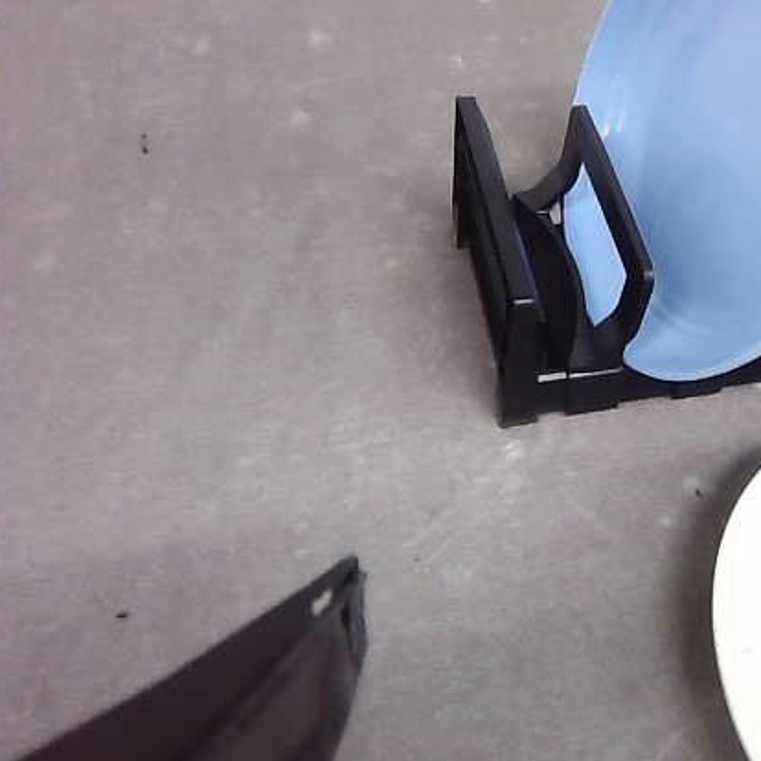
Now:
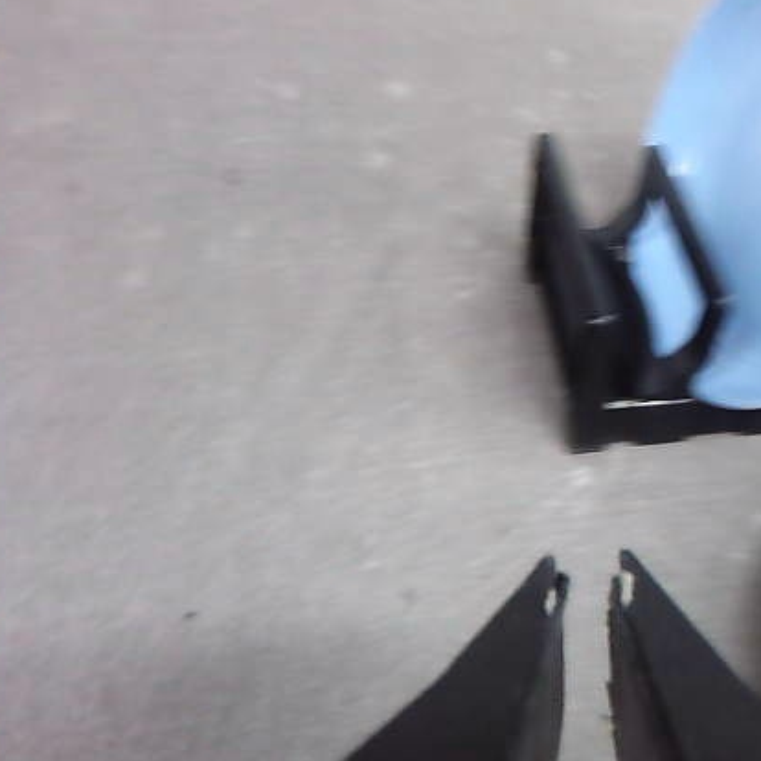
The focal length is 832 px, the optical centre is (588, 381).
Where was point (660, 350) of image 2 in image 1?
[590, 320]
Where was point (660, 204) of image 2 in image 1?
[583, 169]
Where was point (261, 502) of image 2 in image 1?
[189, 494]
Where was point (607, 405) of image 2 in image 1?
[536, 378]
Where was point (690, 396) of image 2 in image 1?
[620, 365]
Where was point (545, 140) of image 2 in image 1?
[467, 104]
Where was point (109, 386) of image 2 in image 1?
[26, 380]
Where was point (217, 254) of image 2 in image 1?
[131, 231]
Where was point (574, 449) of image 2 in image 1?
[505, 422]
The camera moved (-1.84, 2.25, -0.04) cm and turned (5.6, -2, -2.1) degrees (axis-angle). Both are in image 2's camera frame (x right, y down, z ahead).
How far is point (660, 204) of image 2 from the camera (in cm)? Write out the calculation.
Same point in image 1: (583, 169)
Lens distortion: small
Corrected for the turn = (583, 169) rotated by (-5.6, 2, 2.1) degrees = (618, 254)
Shift in y = 254 - 204 = 50 px
Pixels from centre = 254 - 381 = -127 px
Depth = (focal length · move down - pixels from centre · move ahead) / shift = (832 · 2.25 - (-127) · (-0.04)) / 50 = (1872 - 5.08) / 50 = 1866.92 / 50 = 37.3 cm
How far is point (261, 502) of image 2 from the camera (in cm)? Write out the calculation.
Same point in image 1: (189, 494)
Lens distortion: small
Corrected for the turn = (189, 494) rotated by (-5.6, 2, 2.1) degrees = (212, 561)
Shift in y = 561 - 502 = 59 px
Pixels from centre = 561 - 381 = 180 px
Depth = (focal length · move down - pixels from centre · move ahead) / shift = (832 · 2.25 - 180 · (-0.04)) / 59 = (1872 - (-7.2)) / 59 = 1879.2 / 59 = 31.9 cm
